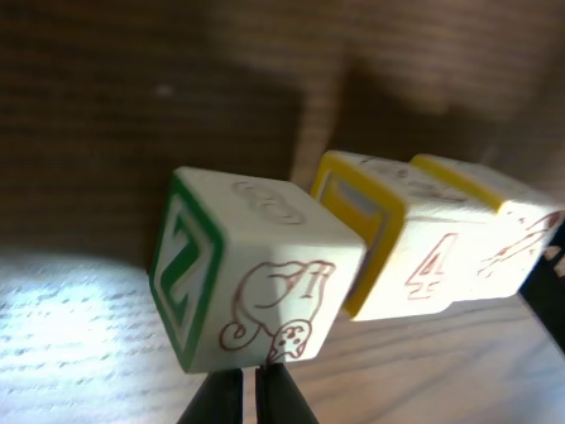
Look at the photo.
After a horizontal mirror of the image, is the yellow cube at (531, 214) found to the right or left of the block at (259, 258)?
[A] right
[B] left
B

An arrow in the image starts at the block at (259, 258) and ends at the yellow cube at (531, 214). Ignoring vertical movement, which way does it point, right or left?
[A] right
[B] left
A

